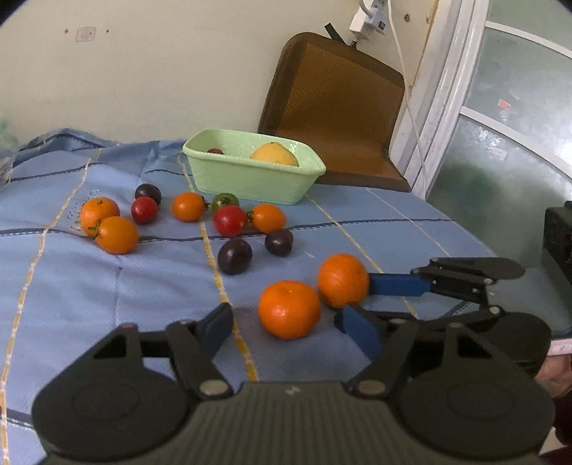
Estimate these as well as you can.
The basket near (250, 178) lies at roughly 11.3 inches from the camera.
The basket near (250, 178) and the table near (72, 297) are 8.5 inches apart.
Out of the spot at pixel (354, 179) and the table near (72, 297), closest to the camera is the table near (72, 297).
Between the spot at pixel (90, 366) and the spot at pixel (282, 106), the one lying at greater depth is the spot at pixel (282, 106).
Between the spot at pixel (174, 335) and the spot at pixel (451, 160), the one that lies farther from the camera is the spot at pixel (451, 160).
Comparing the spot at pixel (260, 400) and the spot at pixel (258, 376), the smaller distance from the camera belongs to the spot at pixel (260, 400).
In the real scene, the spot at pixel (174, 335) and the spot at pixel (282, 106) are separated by 18.4 inches, point to point.
